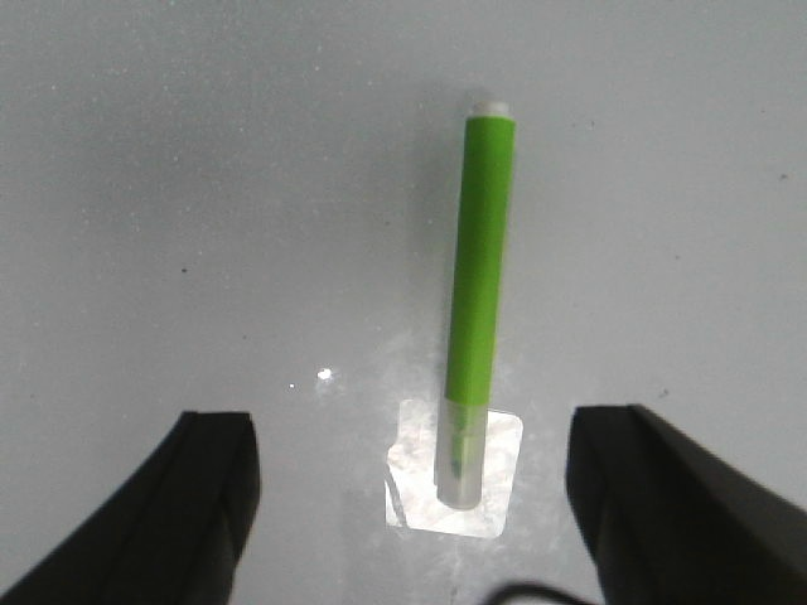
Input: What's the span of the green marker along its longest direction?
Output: Approx. 139 mm.
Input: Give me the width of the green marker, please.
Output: Approx. 15 mm.
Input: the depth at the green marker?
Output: Approx. 192 mm.
